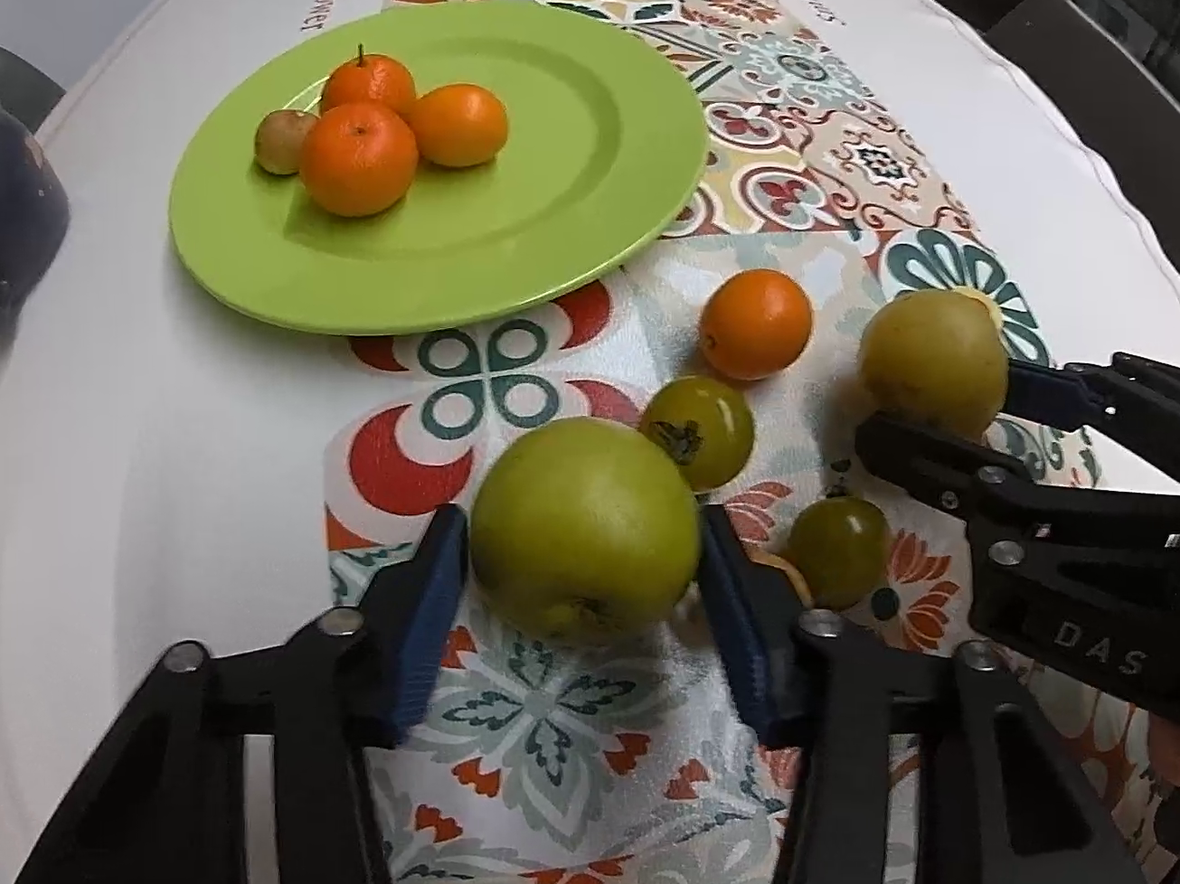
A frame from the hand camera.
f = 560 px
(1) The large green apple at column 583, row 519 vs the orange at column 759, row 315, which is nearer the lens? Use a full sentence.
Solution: Comparing how far the large green apple at column 583, row 519 and the orange at column 759, row 315 are from the camera, the nearer is the large green apple.
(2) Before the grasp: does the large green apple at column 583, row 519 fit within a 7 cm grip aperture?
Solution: yes
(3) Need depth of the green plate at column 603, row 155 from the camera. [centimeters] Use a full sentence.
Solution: From the viewpoint of this photo, the green plate at column 603, row 155 is 20 cm away.
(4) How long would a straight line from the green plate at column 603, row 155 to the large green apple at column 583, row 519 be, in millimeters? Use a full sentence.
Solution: From the green plate at column 603, row 155 to the large green apple at column 583, row 519 it is 150 mm.
